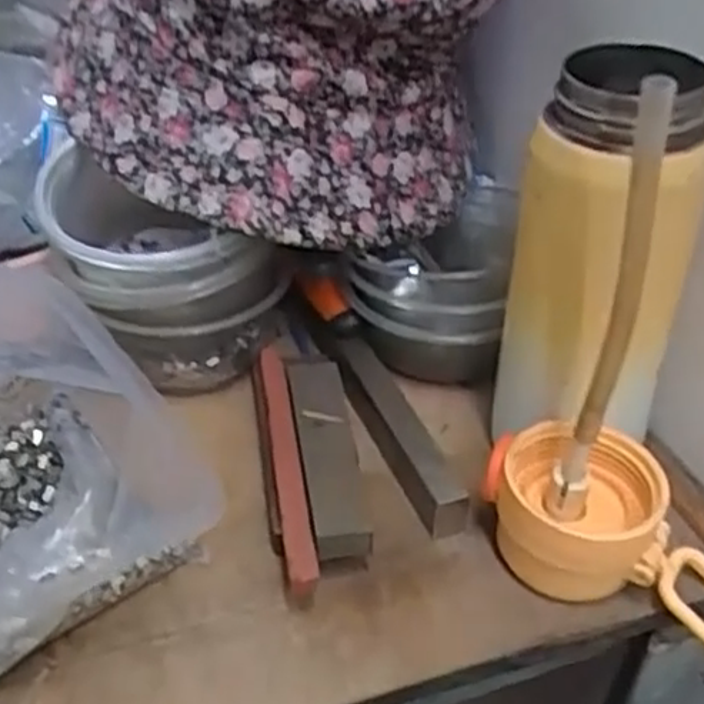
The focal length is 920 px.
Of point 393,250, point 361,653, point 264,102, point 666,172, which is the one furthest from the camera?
point 393,250

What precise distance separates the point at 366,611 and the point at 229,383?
15.1 cm

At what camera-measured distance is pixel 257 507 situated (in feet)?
1.399

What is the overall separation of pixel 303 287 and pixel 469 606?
0.200 m

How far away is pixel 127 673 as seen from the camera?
0.359 m

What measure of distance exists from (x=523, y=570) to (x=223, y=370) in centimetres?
18.5

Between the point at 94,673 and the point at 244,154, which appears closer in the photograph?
the point at 94,673

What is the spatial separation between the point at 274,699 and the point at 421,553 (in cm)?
9.4

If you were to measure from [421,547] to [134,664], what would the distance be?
13.2 centimetres

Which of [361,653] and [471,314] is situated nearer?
[361,653]

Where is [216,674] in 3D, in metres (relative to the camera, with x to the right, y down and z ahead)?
(-0.053, 0.127, 0.359)

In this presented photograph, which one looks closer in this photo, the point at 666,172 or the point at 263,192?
the point at 666,172

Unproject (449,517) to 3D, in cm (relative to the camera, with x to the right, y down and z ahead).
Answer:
(4.4, 7.6, 42.4)

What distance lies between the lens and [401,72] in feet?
1.477

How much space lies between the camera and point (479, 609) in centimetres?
38.8

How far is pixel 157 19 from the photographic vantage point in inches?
16.54

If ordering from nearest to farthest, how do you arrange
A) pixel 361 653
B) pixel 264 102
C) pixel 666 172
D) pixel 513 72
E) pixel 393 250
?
pixel 666 172 < pixel 361 653 < pixel 264 102 < pixel 393 250 < pixel 513 72

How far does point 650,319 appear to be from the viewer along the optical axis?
39.6 centimetres

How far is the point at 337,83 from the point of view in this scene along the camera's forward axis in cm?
41.7

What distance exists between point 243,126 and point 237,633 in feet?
0.718

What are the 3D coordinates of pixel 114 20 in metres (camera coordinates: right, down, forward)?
(-0.117, -0.164, 0.448)

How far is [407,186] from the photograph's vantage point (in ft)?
1.534

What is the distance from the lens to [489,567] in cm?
40.5
